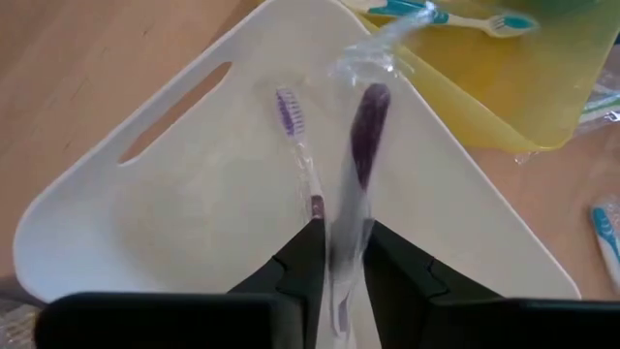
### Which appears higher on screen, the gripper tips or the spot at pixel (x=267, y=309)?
the gripper tips

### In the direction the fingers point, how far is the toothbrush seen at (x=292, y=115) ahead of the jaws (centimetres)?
about 8.2 cm

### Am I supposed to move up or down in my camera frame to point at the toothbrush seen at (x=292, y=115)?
up

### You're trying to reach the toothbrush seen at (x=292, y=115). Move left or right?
left

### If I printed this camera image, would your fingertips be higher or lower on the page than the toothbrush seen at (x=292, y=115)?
lower

